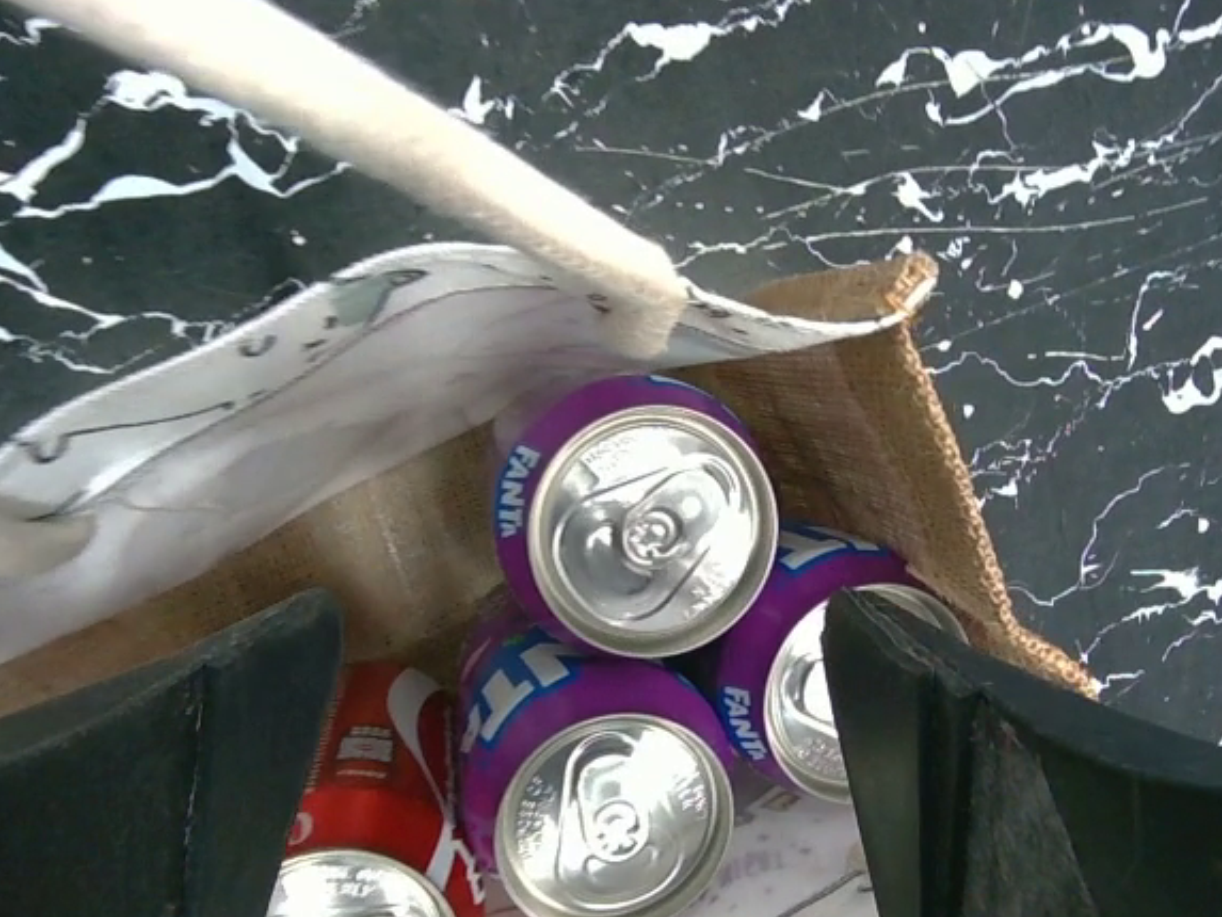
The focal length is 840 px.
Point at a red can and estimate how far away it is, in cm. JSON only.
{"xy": [382, 783], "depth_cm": 19.3}
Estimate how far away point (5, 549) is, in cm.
12.9
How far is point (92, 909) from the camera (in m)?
0.08
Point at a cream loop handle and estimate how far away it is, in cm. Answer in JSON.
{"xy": [227, 41], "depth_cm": 6.8}
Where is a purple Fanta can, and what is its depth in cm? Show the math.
Location: (634, 495)
Edge pixels: (495, 517), (775, 517)
Apparent span = 775 - 495 = 280 px
Physical span ≈ 6.0 cm
Depth = focal length * physical span / apparent span = 840 * 6.0 / 280 = 18.0 cm
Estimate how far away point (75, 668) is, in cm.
25.8
